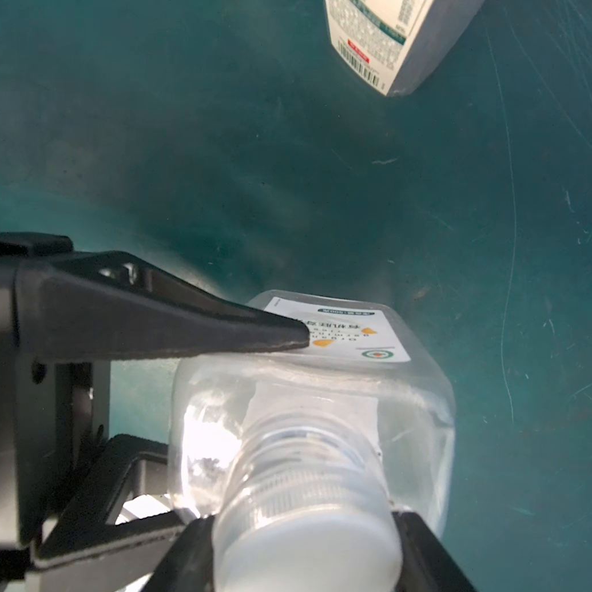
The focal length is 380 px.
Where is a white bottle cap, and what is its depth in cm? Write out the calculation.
Location: (308, 547)
Edge pixels: (213, 536), (395, 527)
Span in the image = sqrt((395 - 213)**2 + (536 - 527)**2) = 182 px
Actual span ~ 3.8 cm
Depth = focal length * actual span / span in the image = 380 * 3.8 / 182 = 7.9 cm
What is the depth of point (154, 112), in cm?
22.5
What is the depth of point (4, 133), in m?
0.238
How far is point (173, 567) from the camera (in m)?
0.074
